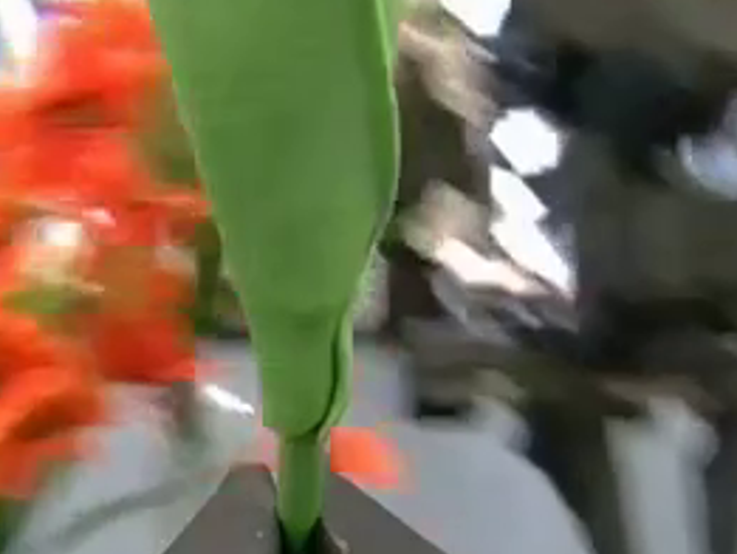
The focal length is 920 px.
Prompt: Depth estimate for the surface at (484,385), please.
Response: 36.3 cm.

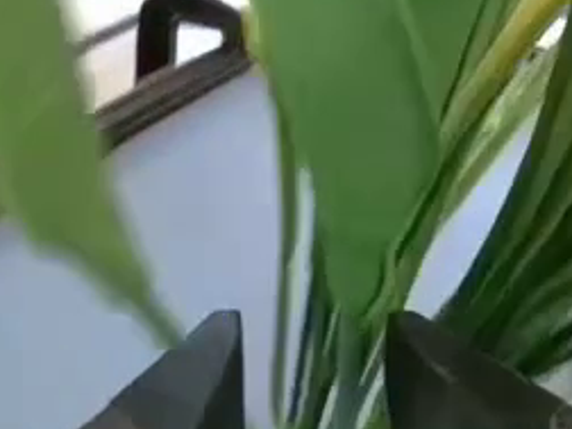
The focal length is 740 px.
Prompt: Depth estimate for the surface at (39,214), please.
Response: 8.9 cm.

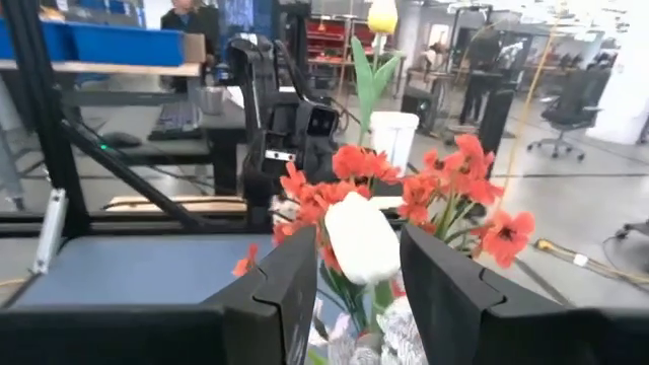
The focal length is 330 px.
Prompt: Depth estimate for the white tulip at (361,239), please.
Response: 16.7 cm.

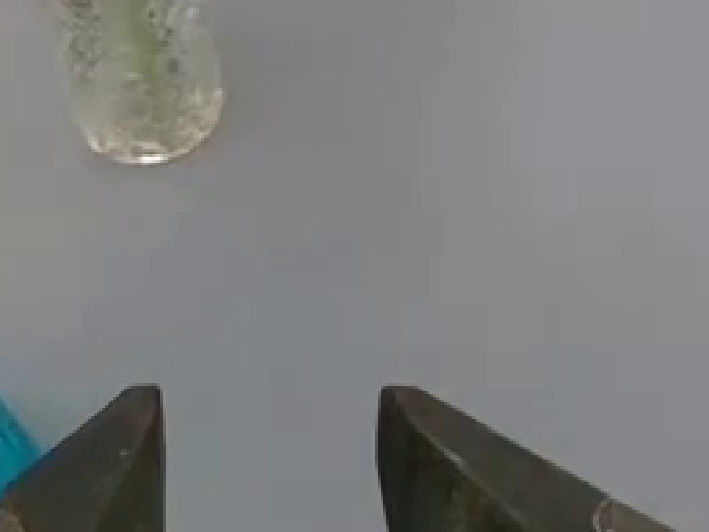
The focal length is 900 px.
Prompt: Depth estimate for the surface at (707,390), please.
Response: 27.2 cm.

